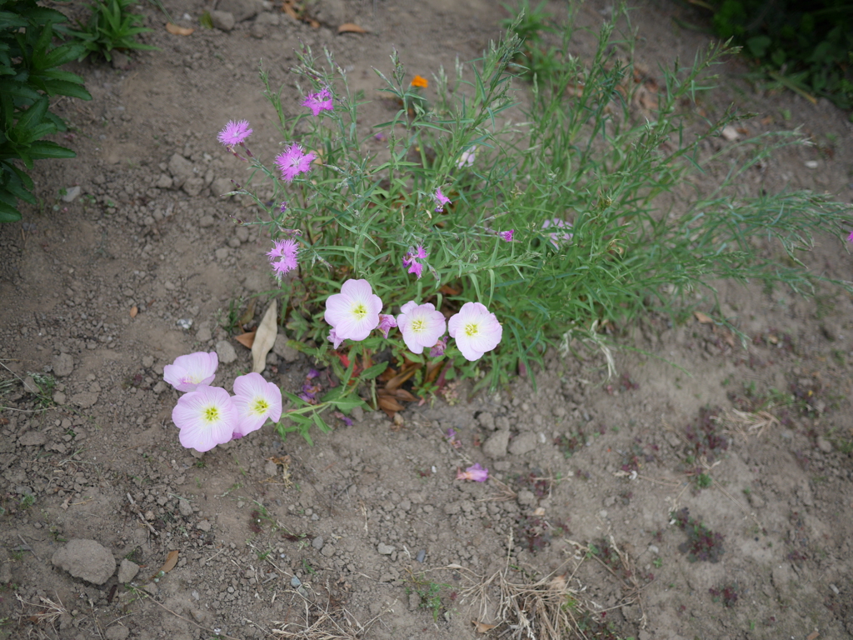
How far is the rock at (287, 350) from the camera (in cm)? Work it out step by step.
Edge pixels: (278, 333), (298, 358)
Physical size ≈ 3.3 cm
Size in pixels = √((298 - 278)² + (358 - 333)²) = 32 px
Focal length ≈ 980 px
Depth = focal length · physical size / size in pixels = 980 · 3.3 / 32 = 101.1 cm
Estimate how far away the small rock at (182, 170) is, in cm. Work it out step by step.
Edge pixels: (173, 154), (192, 176)
Physical size ≈ 3.5 cm
Size in pixels = √((192 - 173)² + (176 - 154)²) = 29 px
Depth = focal length · physical size / size in pixels = 980 · 3.5 / 29 = 118.3 cm
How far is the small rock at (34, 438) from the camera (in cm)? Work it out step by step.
Edge pixels: (18, 439), (47, 438)
Physical size ≈ 2.7 cm
Size in pixels = √((47 - 18)² + (439 - 438)²) = 29 px
Depth = focal length · physical size / size in pixels = 980 · 2.7 / 29 = 91.2 cm
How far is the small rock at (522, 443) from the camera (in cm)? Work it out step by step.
Edge pixels: (508, 450), (537, 436)
Physical size ≈ 2.8 cm
Size in pixels = √((537 - 508)² + (450 - 436)²) = 32 px
Depth = focal length · physical size / size in pixels = 980 · 2.8 / 32 = 85.8 cm
